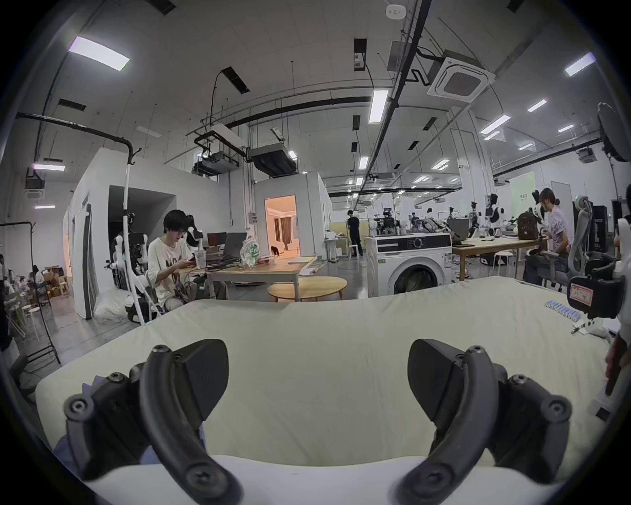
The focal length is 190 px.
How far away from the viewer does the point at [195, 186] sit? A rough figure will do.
446 cm
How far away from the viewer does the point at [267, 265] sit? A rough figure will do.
119 cm
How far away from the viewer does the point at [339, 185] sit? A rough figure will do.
795 cm
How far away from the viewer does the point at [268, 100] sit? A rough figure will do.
359 cm
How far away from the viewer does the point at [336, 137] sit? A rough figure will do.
683 cm
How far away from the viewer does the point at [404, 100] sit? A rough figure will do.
428 cm
